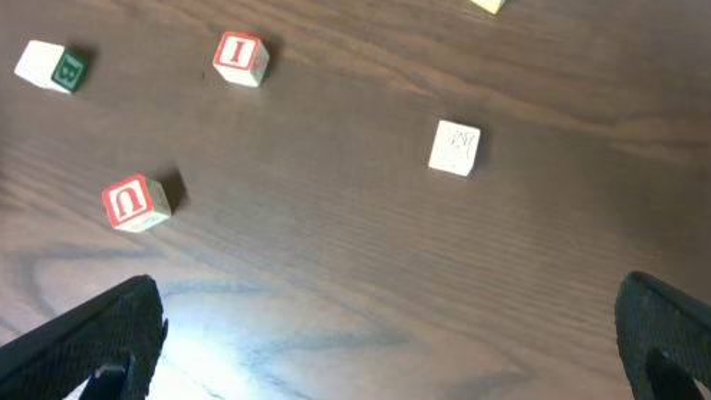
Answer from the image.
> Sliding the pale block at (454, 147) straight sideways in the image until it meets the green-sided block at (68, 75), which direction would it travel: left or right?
Left.
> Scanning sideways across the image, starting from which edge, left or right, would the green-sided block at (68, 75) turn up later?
Right.
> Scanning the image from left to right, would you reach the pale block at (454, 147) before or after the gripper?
After.
